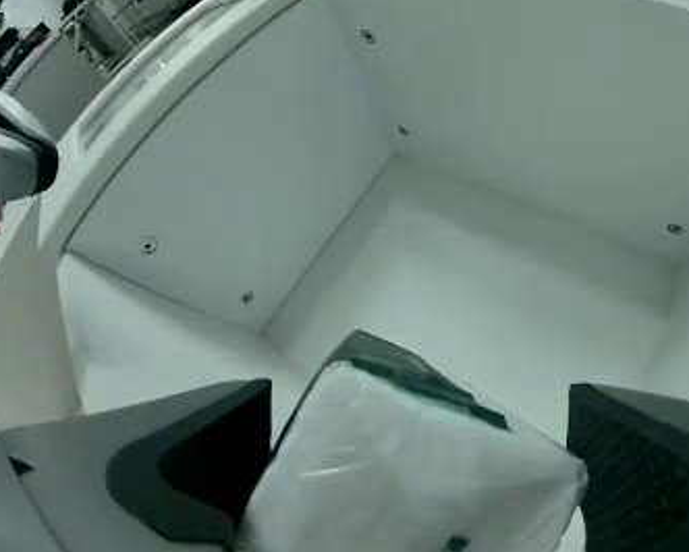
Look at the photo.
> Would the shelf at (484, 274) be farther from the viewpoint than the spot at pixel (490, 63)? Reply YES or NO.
YES
